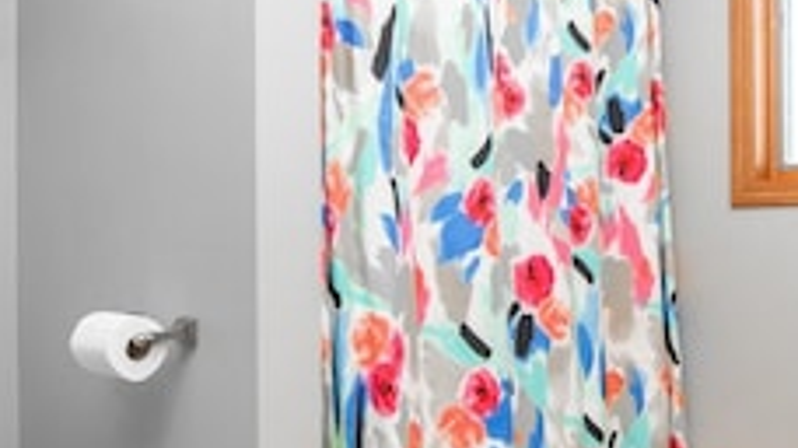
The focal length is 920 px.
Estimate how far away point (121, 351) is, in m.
1.46
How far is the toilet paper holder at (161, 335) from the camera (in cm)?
149.4
